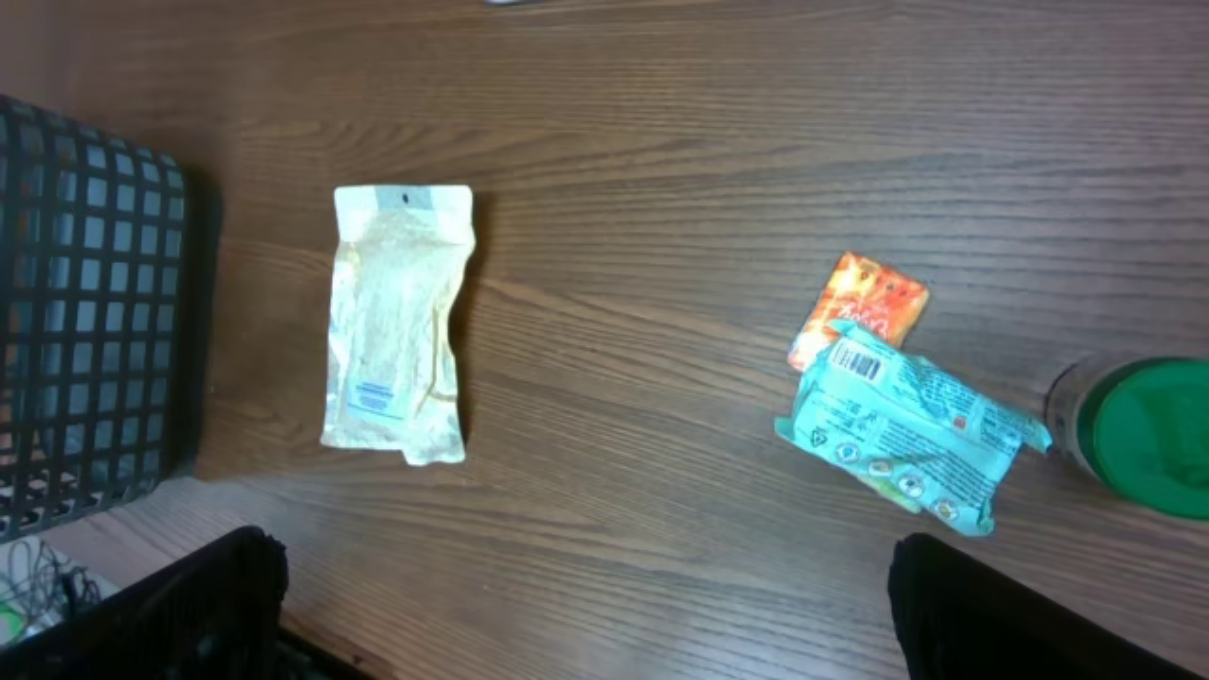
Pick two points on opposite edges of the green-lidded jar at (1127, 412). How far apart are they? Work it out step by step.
Real span ~ 6.1 cm
Endpoints: (1127, 357), (1127, 495)
Apparent span = 495 - 357 = 138 px
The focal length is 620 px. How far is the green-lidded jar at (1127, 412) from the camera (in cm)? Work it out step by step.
Distance = focal length * real span / apparent span = 620 * 6.1 / 138 = 27.4 cm
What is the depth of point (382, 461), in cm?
54.1
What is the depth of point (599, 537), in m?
0.45
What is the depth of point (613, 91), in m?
0.45
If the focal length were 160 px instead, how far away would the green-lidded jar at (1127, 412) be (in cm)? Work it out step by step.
Distance = focal length * real span / apparent span = 160 * 6.1 / 138 = 7.1 cm
